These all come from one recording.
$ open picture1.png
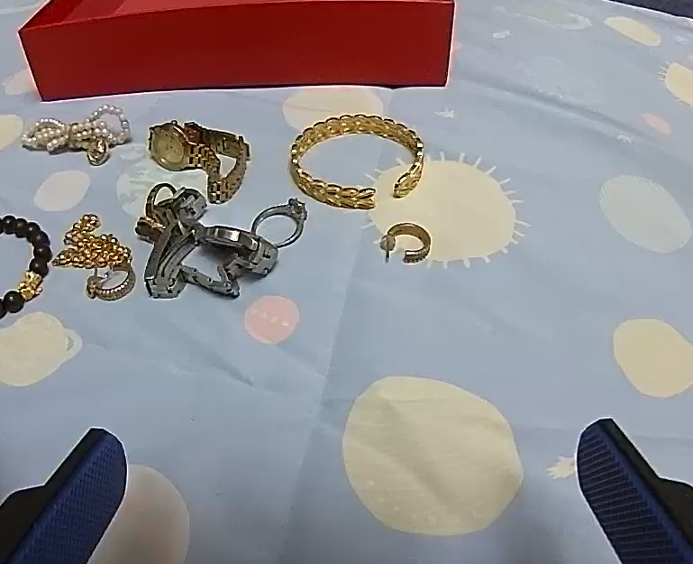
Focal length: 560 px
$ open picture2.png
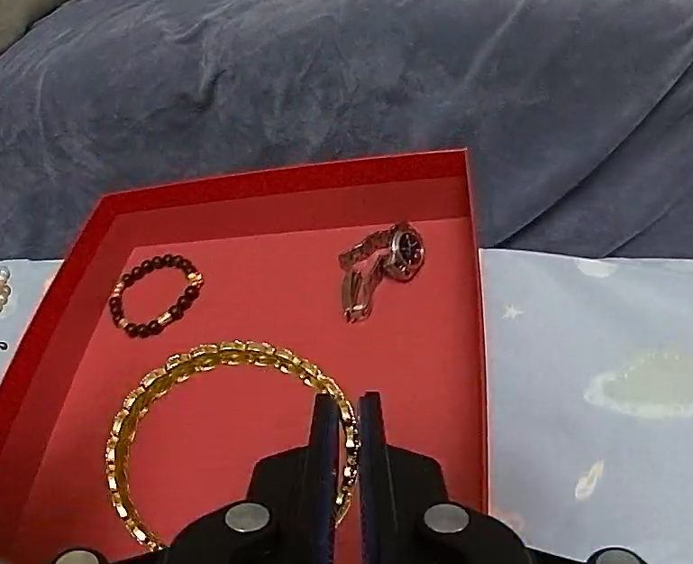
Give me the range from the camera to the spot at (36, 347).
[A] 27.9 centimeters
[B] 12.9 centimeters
A
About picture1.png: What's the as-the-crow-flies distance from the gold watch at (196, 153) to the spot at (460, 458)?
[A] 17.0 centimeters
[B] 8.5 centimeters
A
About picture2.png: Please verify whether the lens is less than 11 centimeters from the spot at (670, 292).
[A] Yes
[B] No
B
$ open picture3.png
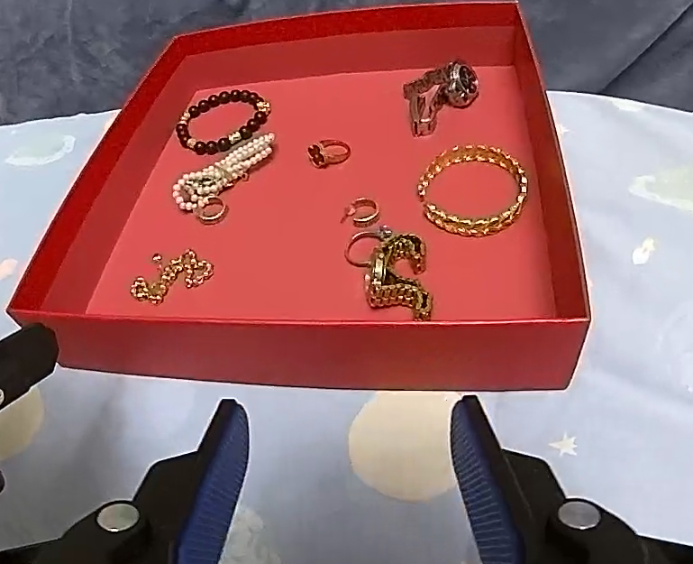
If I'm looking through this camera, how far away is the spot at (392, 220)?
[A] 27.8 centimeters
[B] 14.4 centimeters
A
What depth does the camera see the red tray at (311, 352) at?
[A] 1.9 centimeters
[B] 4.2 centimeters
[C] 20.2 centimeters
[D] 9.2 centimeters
C
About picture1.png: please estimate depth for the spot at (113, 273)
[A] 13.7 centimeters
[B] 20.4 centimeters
B
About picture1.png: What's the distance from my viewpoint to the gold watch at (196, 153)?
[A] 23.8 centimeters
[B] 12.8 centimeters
A
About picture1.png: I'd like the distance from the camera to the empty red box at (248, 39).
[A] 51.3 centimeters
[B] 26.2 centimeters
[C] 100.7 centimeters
B
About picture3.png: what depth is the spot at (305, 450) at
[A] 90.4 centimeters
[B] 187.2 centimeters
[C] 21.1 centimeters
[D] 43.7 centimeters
C
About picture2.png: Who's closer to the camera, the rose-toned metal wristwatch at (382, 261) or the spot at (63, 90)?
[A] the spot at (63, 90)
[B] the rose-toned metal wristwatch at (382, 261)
B
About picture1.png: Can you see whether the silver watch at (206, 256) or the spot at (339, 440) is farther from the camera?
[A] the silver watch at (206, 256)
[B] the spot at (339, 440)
A
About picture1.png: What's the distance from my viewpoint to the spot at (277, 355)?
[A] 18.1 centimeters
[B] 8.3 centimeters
A
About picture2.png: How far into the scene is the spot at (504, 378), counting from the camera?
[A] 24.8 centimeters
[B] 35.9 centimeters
A
